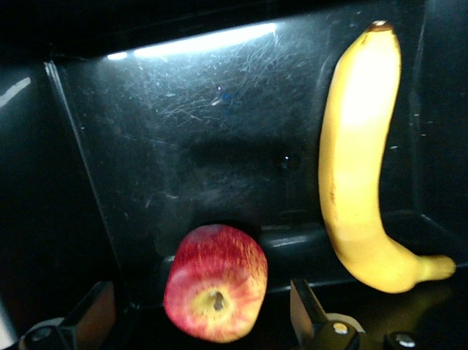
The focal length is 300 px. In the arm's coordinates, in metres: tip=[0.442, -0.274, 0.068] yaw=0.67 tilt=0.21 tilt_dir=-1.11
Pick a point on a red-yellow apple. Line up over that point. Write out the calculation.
Red-yellow apple: at (216, 293)
Going straight down, the gripper lands at: (206, 270)
Offset right in the picture ≈ 0.006 m
Offset up in the picture ≈ -0.016 m
Picture right, in the arm's axes = (cos(yaw), sin(yaw)) = (cos(0.67), sin(0.67)) = (0.784, 0.621)
Picture up, in the arm's axes = (-sin(yaw), cos(yaw)) = (-0.621, 0.784)
Move = offset right × picture right + offset up × picture up = 0.006 × (0.784, 0.621) + (-0.016) × (-0.621, 0.784) = (0.015, -0.009) m
New position = tip + move = (0.442, -0.274) + (0.015, -0.009) = (0.457, -0.283) m
Distance to move = √(0.015² + (-0.009)²) = 0.017 m
Already lined up (within 0.02 m)? 0.017 < 0.02, so yes
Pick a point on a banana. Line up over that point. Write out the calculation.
Banana: at (358, 154)
Going straight down, the gripper lands at: (206, 270)
Offset right in the picture ≈ 0.092 m
Offset up in the picture ≈ 0.063 m
Picture right, in the arm's axes = (cos(yaw), sin(yaw)) = (cos(0.67), sin(0.67)) = (0.784, 0.621)
Picture up, in the arm's axes = (-sin(yaw), cos(yaw)) = (-0.621, 0.784)
Move = offset right × picture right + offset up × picture up = 0.092 × (0.784, 0.621) + 0.063 × (-0.621, 0.784) = (0.033, 0.107) m
New position = tip + move = (0.442, -0.274) + (0.033, 0.107) = (0.475, -0.167) m
Distance to move = √(0.033² + 0.107²) = 0.112 m
Already lined up (within 0.02 m)? 0.112 ≥ 0.02, so no
